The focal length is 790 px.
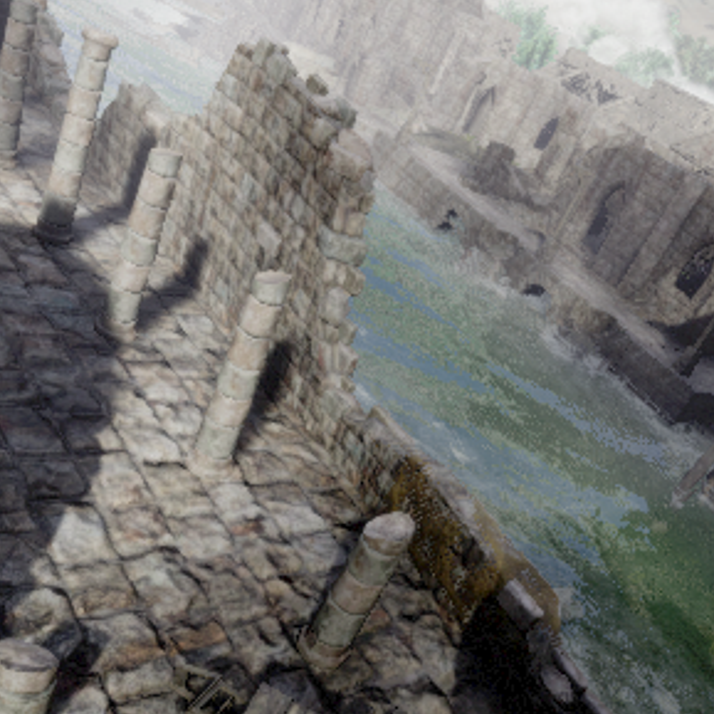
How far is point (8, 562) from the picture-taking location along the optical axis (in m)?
9.12

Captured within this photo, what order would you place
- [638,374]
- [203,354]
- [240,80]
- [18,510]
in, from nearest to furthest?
1. [18,510]
2. [203,354]
3. [240,80]
4. [638,374]

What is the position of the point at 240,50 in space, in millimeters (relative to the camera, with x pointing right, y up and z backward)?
(-2142, 5669, -16443)

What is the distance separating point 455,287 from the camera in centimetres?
3796

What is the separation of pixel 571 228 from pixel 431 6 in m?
42.4

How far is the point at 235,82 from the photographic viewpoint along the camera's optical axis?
648 inches

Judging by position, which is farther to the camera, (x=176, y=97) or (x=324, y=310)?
(x=176, y=97)

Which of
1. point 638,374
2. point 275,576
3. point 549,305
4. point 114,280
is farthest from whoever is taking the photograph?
point 549,305

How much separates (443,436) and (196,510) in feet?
46.0

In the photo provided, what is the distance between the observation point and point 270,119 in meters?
15.6

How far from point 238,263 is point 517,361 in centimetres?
1909

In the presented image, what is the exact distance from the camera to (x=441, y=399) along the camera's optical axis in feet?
87.9

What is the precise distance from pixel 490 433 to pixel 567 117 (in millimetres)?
34006

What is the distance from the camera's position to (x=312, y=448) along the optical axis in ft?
45.5

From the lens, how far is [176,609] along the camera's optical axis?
952 cm

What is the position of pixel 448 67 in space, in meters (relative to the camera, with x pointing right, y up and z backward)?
(8.74, 25.89, -77.77)

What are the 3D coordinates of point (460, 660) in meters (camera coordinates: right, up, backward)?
(1.48, -4.32, -10.60)

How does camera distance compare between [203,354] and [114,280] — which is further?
[203,354]

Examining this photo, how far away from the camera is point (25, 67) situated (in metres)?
18.1

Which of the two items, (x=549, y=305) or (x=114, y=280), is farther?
(x=549, y=305)

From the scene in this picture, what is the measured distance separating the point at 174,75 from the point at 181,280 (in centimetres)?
3681

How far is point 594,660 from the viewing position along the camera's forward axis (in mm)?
16764

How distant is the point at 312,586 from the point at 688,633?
1376cm
